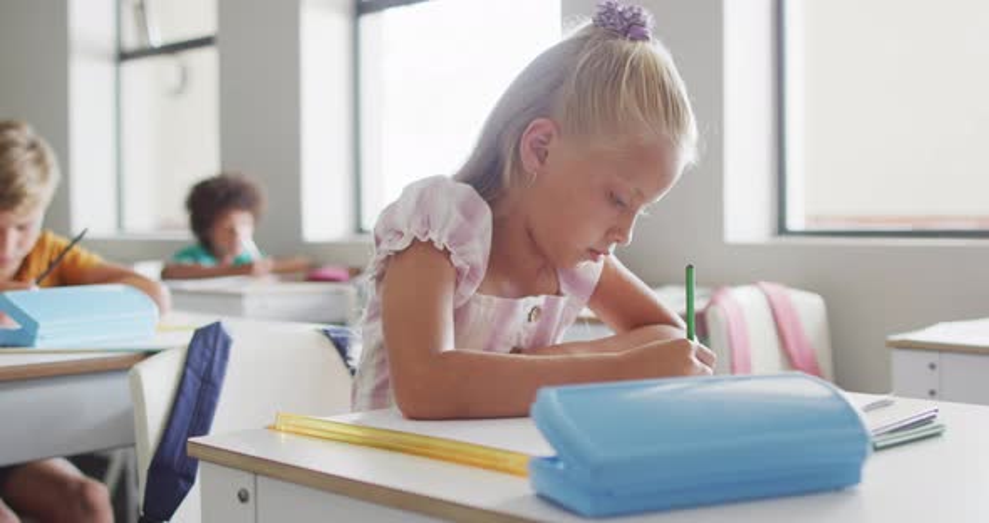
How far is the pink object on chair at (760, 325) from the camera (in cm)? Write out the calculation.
Edge pixels: (706, 331), (829, 331)
True size ≈ 32.0 cm
Apparent size = 829 - 706 = 123 px
Focal length ≈ 1100 px
Distance = focal length · true size / apparent size = 1100 · 32.0 / 123 = 286.2 cm
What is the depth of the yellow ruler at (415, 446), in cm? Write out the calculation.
Edge pixels: (274, 419), (529, 466)
True size ≈ 23.0 cm
Apparent size = √((529 - 274)² + (466 - 419)²) = 259 px
Distance = focal length · true size / apparent size = 1100 · 23.0 / 259 = 97.7 cm
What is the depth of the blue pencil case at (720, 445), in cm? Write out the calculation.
Edge pixels: (531, 460), (869, 434)
True size ≈ 23.5 cm
Apparent size = √((869 - 531)² + (460 - 434)²) = 339 px
Distance = focal length · true size / apparent size = 1100 · 23.5 / 339 = 76.3 cm
